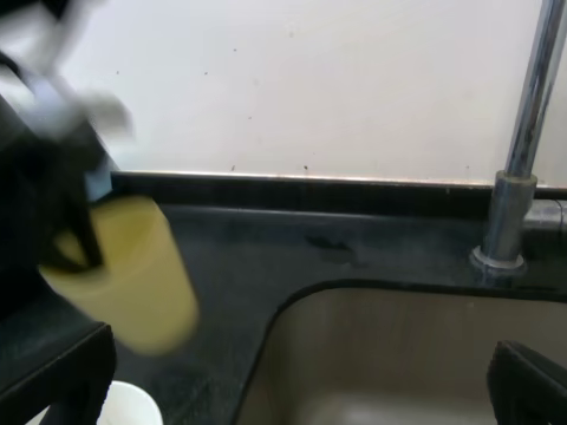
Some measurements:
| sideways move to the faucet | right: 20.3 centimeters |
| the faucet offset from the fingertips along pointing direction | 25.5 centimeters |
